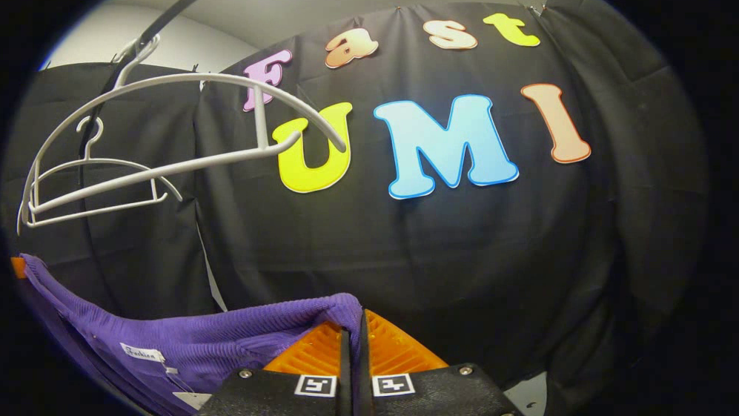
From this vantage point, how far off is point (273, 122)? 77.1 centimetres
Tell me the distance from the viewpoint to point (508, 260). 49.5 centimetres
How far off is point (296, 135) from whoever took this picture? 15.0 centimetres
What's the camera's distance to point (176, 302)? 64.9 centimetres
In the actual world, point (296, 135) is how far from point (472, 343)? 70.3 centimetres
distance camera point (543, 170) 47.9 centimetres
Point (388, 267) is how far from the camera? 58.0 centimetres
